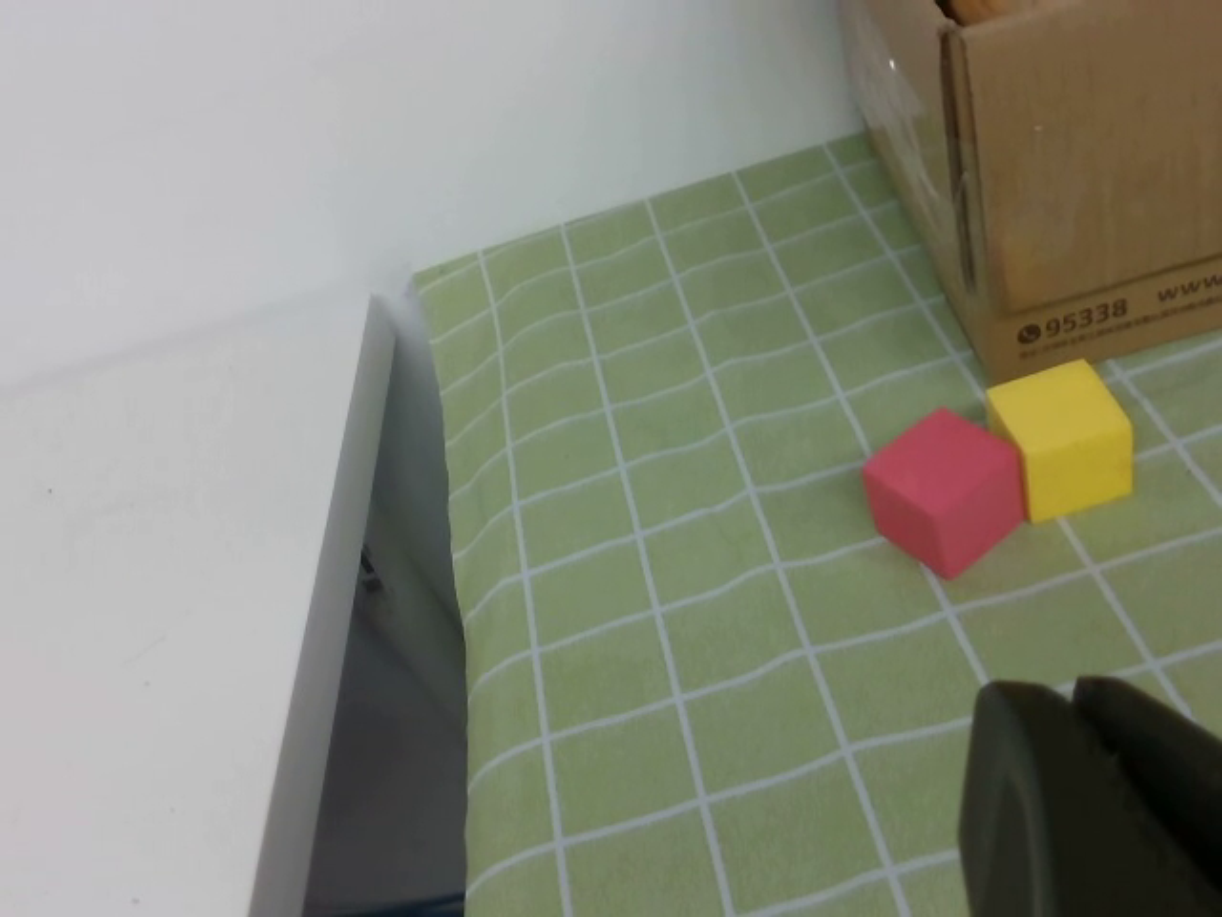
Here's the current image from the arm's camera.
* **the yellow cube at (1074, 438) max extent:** 2.1 inches
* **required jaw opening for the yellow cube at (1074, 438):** 1.5 inches
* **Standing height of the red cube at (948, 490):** 1.5 inches
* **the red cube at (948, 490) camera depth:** 16.1 inches
